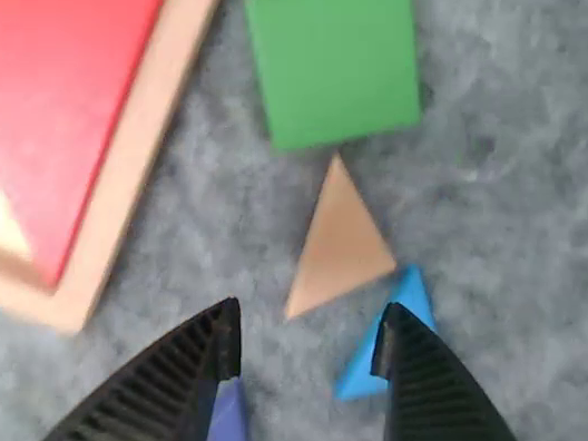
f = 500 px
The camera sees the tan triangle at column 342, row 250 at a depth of 13.9cm.
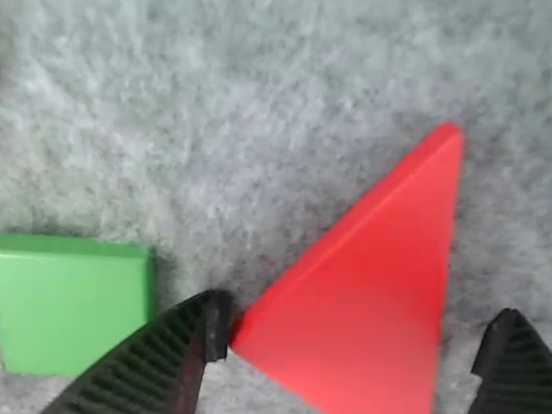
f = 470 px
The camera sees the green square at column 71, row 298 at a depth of 10.5cm.
